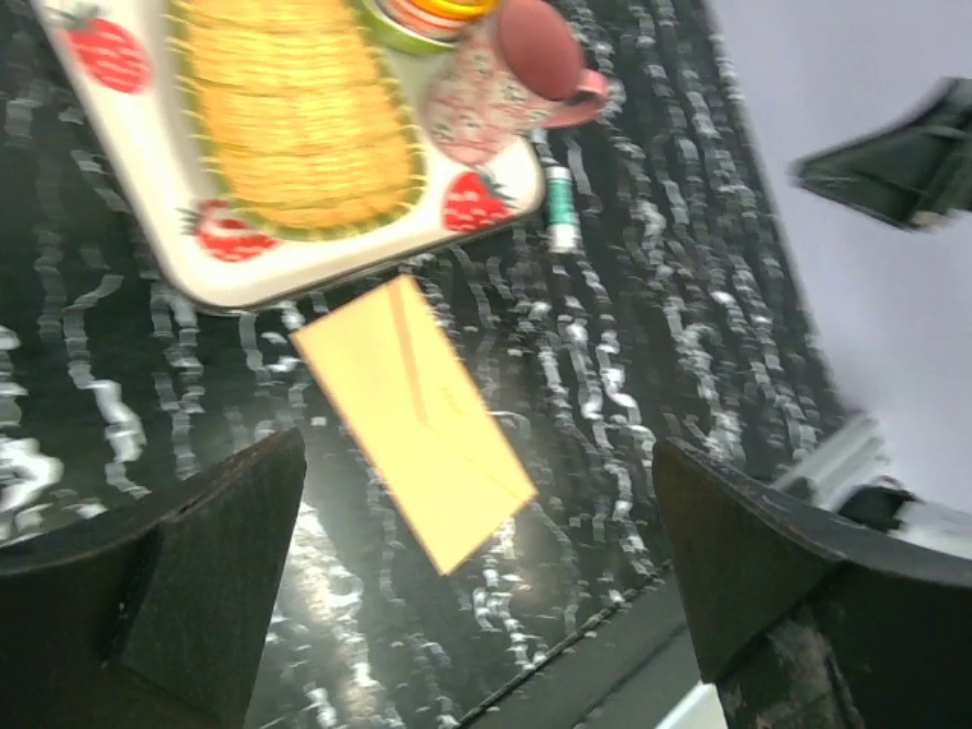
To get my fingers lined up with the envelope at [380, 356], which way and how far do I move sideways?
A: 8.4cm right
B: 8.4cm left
B

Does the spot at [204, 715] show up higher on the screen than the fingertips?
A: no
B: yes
A

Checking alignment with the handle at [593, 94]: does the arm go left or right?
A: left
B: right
B

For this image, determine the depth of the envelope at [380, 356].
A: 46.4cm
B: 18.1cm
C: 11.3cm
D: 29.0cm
A

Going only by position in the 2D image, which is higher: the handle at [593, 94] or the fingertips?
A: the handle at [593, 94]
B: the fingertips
A

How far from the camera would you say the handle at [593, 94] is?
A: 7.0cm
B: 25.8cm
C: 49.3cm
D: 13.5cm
C

